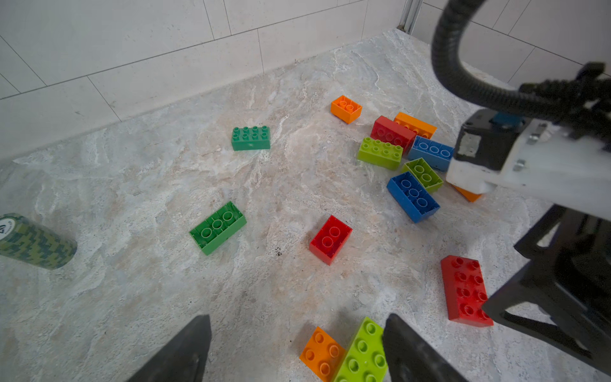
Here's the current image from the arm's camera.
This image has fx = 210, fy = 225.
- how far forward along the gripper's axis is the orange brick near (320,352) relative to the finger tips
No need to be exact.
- roughly 6 cm
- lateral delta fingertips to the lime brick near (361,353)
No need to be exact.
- right by 6 cm
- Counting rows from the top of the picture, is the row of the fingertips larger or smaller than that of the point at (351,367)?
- smaller
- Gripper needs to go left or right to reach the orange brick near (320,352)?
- right
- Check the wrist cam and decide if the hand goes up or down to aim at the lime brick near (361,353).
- down
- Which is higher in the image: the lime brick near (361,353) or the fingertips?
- the fingertips
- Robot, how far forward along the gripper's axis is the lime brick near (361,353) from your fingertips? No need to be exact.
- roughly 5 cm
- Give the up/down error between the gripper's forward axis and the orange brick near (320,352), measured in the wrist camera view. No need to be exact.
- down by 12 cm
